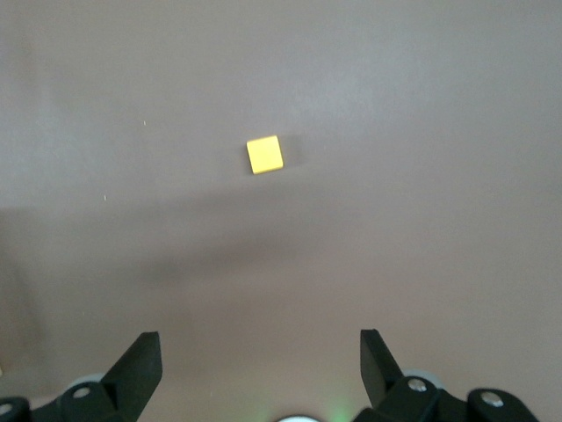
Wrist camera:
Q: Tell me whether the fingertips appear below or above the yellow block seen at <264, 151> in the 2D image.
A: In the 2D image, the fingertips are below the yellow block seen at <264, 151>.
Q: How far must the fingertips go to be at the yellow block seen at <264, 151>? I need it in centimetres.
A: About 41.6 centimeters straight-line.
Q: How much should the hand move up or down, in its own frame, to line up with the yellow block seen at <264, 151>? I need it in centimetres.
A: The gripper should go 11.2 centimeters up.
